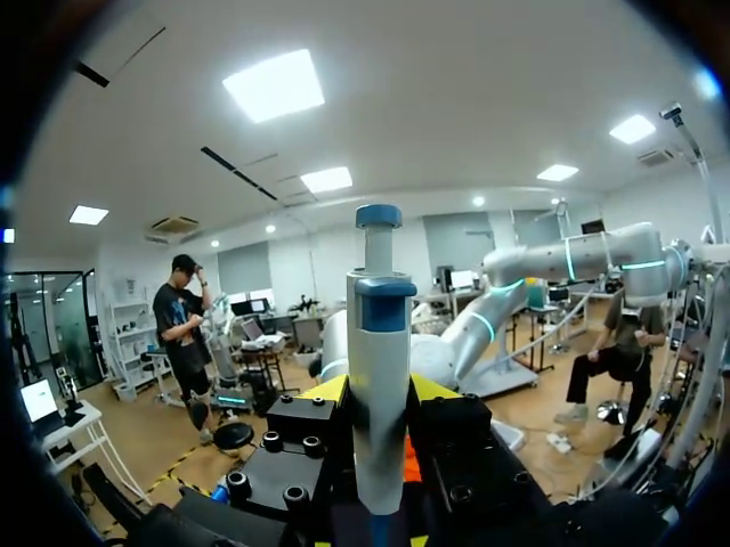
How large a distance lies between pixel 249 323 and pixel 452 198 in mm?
3913

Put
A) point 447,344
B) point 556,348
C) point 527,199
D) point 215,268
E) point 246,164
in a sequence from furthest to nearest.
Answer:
point 215,268 → point 527,199 → point 556,348 → point 246,164 → point 447,344

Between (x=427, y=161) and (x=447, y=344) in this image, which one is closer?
(x=447, y=344)

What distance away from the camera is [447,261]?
539.5 centimetres

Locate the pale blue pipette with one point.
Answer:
(379,331)

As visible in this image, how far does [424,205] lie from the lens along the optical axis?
453.4 centimetres

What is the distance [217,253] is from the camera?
5.351m

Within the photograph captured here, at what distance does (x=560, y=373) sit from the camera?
6.404 feet

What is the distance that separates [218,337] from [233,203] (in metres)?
1.878

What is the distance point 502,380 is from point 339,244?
4.271 m

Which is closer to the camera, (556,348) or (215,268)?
(556,348)

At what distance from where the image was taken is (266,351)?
2055mm

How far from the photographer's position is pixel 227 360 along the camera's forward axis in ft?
7.618

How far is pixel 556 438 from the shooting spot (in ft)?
3.508

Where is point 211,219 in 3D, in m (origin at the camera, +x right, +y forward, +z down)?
(-2.711, 3.197, -1.085)

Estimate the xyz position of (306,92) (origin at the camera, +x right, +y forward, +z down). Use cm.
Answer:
(-47.9, 120.6, -130.8)

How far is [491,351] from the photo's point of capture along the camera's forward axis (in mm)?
3157

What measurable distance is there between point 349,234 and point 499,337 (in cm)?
393.1
